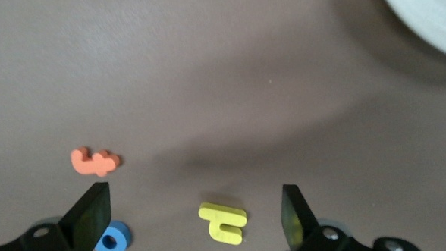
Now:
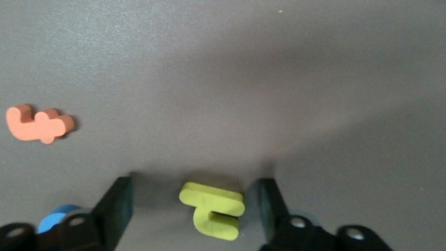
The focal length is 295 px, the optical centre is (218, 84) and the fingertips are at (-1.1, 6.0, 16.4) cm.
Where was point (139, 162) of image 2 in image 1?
[169, 187]
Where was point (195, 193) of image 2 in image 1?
[210, 210]
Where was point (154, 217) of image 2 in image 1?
[179, 229]
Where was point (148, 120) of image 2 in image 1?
[173, 150]
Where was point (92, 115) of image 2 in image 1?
[133, 154]
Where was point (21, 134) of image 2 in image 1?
[82, 169]
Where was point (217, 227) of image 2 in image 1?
[226, 235]
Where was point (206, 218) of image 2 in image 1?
[218, 229]
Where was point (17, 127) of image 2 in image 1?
[79, 164]
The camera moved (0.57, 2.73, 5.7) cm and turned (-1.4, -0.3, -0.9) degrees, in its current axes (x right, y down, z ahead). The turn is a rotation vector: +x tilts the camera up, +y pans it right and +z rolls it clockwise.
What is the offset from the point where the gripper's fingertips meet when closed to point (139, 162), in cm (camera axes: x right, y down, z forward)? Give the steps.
Match in image 1: (169, 187)
Lens distortion: small
Corrected for the turn = (169, 187) rotated by (1.4, 0.3, 0.9) degrees = (169, 178)
Parallax in x = 169 - 139 = 30 px
Pixels from centre = 169 - 218 = -49 px
Depth = (focal length * move right - pixels from centre * move ahead) / parallax = (295 * 0.57 - (-49) * 5.7) / 30 = (168.15 - (-279.3)) / 30 = 447.45 / 30 = 14.9 cm
Right of the camera = (x - centre x) * depth / focal length = (139 - 218) * 14.9 / 295 = -4.0 cm
Down from the camera = (y - centre y) * depth / focal length = (162 - 84) * 14.9 / 295 = 3.9 cm
From the fingertips = (right, down, depth) - fingertips = (-4.0, 3.9, 14.9) - (-1.1, 6.0, 16.4) = (-2.9, -2.1, -1.5) cm
Between the fingers? no
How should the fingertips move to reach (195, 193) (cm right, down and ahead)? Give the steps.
Match in image 1: (210, 210)
Lens distortion: small
Corrected for the turn = (210, 210) rotated by (1.4, 0.3, 0.9) degrees = (210, 201)
Parallax in x = 210 - 195 = 15 px
Pixels from centre = 210 - 218 = -8 px
Depth = (focal length * move right - pixels from centre * move ahead) / parallax = (295 * 0.57 - (-8) * 5.7) / 15 = (168.15 - (-45.6)) / 15 = 213.75 / 15 = 14.2 cm
Right of the camera = (x - centre x) * depth / focal length = (195 - 218) * 14.2 / 295 = -1.1 cm
Down from the camera = (y - centre y) * depth / focal length = (193 - 84) * 14.2 / 295 = 5.2 cm
From the fingertips = (right, down, depth) - fingertips = (-1.1, 5.2, 14.2) - (-1.1, 6.0, 16.4) = (0.0, -0.8, -2.2) cm
Between the fingers? yes
